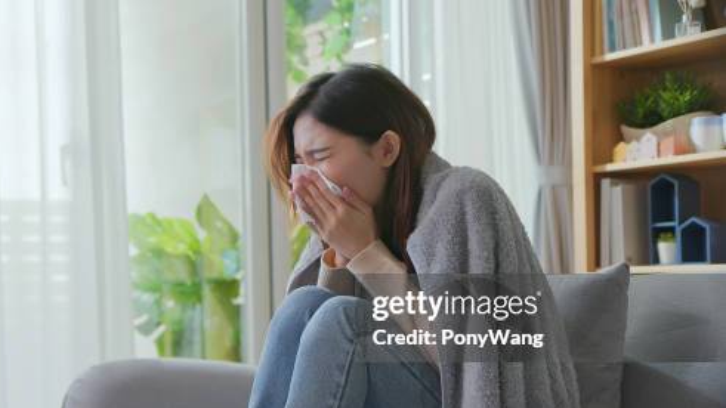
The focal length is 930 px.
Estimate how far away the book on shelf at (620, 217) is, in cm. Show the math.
Endpoints: (623, 178), (623, 262)
Physical span ≈ 24.7 cm
Span in the image = 262 - 178 = 84 px
Distance from the camera = focal length * physical span / span in the image = 930 * 24.7 / 84 = 273.5 cm
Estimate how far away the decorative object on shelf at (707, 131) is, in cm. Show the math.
Endpoints: (707, 114), (707, 151)
Physical span ≈ 10.2 cm
Span in the image = 151 - 114 = 37 px
Distance from the camera = focal length * physical span / span in the image = 930 * 10.2 / 37 = 256.4 cm
